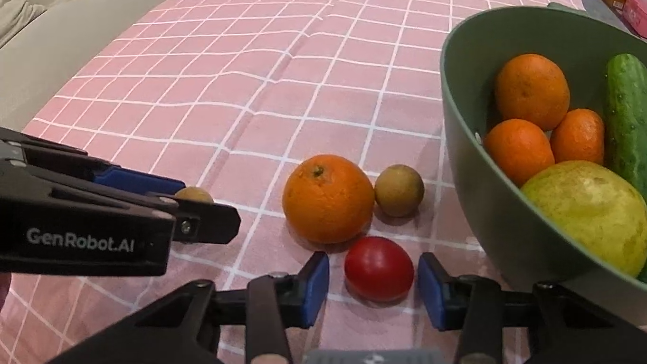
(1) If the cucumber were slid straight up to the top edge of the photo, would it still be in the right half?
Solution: yes
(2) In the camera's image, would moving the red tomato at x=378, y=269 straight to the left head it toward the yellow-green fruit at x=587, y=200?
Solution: no
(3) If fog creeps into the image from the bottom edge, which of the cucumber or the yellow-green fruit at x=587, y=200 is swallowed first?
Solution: the yellow-green fruit
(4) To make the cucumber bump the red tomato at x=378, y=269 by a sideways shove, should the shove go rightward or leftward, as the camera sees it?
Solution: leftward
